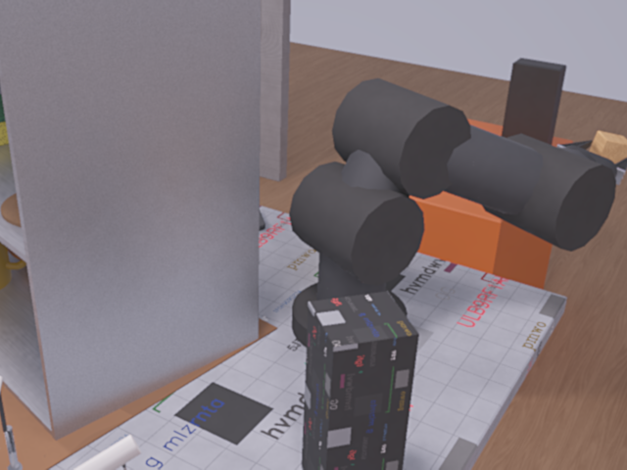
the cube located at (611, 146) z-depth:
1.17 metres
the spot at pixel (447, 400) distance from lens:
0.88 metres
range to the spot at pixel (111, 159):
0.72 metres
